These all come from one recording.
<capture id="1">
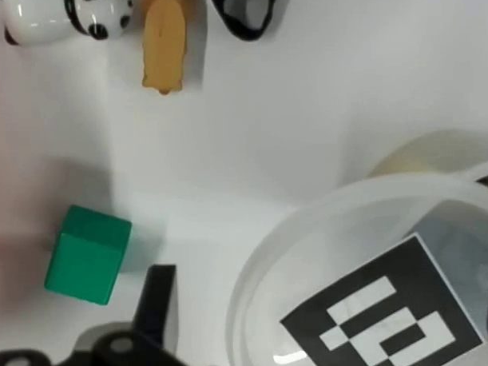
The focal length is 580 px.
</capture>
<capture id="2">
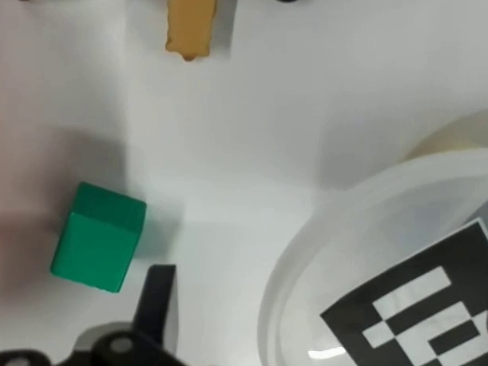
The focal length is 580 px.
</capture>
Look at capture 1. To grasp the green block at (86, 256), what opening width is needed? 2.9 cm
